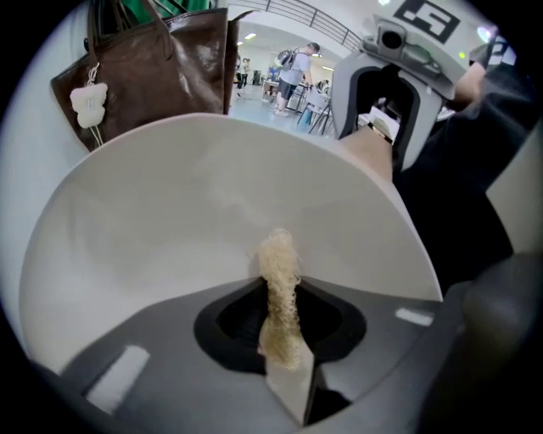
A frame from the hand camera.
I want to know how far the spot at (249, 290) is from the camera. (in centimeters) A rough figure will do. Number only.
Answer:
7
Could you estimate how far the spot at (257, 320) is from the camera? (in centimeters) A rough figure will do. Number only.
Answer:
8
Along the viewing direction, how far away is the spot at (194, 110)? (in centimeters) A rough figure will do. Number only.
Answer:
19
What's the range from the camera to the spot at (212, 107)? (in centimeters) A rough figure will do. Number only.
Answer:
20
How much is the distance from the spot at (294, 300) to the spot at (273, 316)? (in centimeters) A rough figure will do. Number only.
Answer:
2
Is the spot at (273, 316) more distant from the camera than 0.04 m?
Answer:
yes
